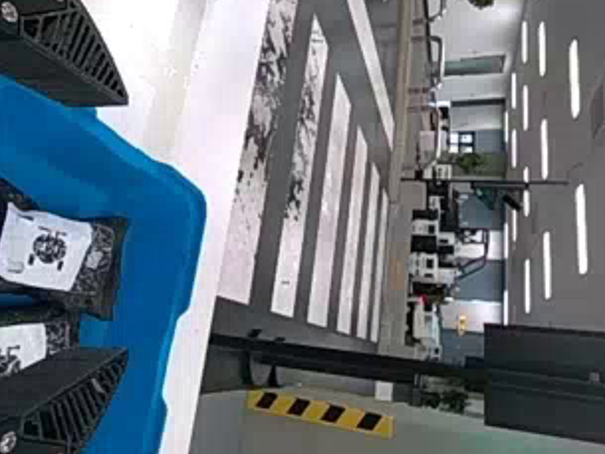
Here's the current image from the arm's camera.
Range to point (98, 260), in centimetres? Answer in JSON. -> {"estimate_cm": 36.2}
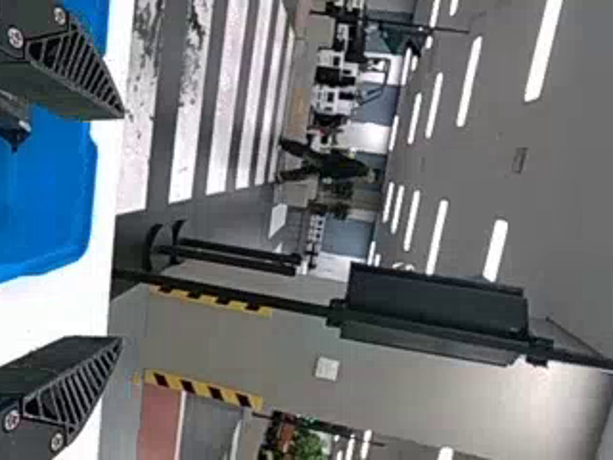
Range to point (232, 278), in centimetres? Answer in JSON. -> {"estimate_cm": 274.1}
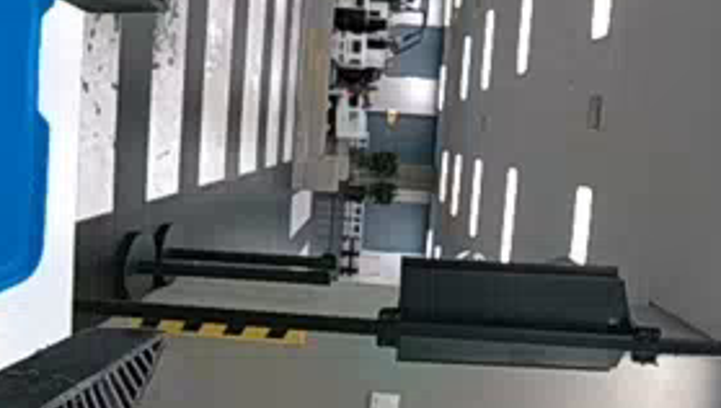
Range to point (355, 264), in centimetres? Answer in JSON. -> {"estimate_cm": 1233.6}
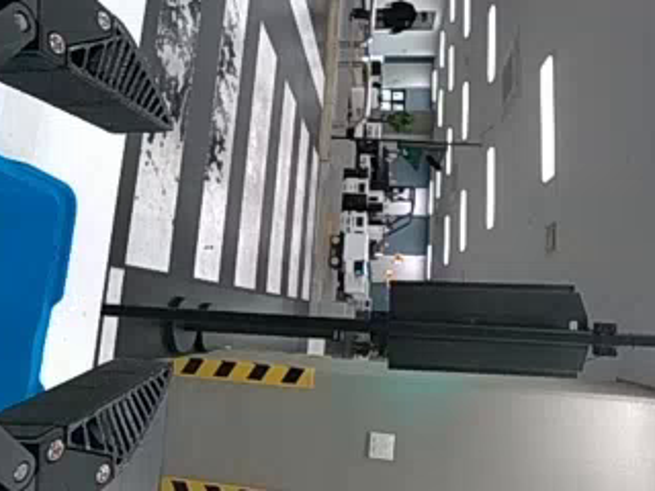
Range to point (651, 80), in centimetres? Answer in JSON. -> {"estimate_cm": 269.6}
